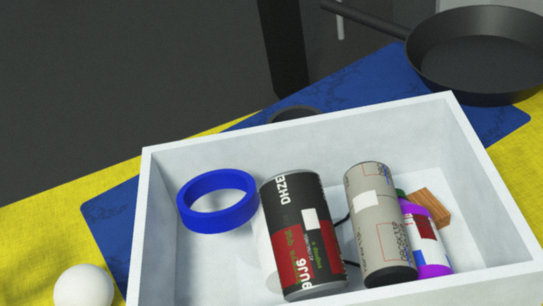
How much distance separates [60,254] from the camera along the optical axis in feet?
2.42

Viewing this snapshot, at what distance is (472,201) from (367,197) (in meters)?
0.14

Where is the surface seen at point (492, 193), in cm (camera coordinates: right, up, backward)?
(22.2, -4.1, -55.8)

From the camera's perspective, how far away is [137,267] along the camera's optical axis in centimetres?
54.7

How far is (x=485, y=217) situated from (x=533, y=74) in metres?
0.35

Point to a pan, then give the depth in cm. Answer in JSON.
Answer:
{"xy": [469, 51], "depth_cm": 91.1}

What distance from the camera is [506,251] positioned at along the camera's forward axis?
0.55 meters

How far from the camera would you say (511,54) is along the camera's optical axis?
34.98 inches

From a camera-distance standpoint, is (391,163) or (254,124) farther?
(254,124)

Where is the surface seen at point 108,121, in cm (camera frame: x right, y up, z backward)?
(-71.4, 14.0, -243.5)

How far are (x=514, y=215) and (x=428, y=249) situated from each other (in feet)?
0.30

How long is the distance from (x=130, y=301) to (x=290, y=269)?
0.15 m

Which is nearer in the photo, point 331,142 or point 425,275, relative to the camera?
point 425,275

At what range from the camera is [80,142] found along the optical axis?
2357mm

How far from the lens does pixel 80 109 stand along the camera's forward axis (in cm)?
253.2

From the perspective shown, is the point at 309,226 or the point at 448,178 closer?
the point at 309,226

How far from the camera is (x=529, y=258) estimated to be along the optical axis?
0.49m

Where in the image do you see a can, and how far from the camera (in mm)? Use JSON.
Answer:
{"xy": [302, 236], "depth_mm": 530}

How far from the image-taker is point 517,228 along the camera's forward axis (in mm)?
511
